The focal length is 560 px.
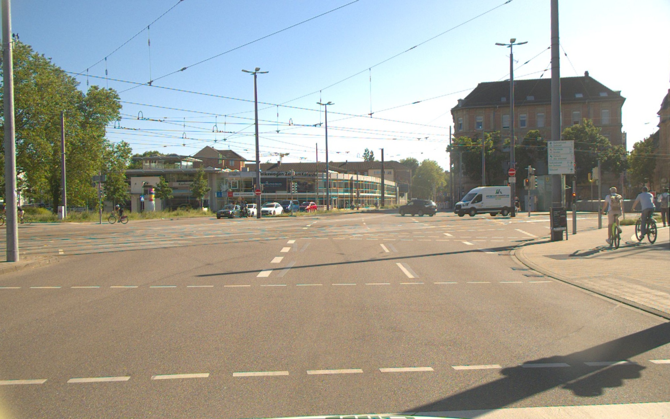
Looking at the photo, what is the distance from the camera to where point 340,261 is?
608 inches

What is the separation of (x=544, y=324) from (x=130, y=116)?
23.1 m

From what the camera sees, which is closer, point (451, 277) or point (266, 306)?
point (266, 306)

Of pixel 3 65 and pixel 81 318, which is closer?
pixel 81 318

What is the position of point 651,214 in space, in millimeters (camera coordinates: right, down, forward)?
(10622, 258, 19226)

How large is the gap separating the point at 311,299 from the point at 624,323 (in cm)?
462

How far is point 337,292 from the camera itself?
9984mm

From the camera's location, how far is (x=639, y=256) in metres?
15.0

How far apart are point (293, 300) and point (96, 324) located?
3.08 metres

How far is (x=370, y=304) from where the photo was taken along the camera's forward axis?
8804mm

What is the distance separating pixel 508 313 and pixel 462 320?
876 millimetres

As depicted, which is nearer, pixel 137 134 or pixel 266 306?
pixel 266 306

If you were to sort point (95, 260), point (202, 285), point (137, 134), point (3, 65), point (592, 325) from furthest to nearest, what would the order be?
point (137, 134) → point (95, 260) → point (3, 65) → point (202, 285) → point (592, 325)

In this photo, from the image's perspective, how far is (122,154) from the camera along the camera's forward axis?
7789cm

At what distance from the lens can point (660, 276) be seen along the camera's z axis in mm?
11466

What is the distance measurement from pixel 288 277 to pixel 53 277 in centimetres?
507

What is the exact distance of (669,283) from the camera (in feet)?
34.8

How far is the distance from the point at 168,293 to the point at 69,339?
11.6ft

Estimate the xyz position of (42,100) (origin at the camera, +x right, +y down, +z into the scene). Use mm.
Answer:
(-33271, -11209, 62785)

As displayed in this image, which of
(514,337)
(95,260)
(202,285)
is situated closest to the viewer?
(514,337)

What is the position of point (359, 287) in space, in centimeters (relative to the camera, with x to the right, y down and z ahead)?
(38, 148, 1083)

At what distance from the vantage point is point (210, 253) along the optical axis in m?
17.3

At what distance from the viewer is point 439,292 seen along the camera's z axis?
10.1m
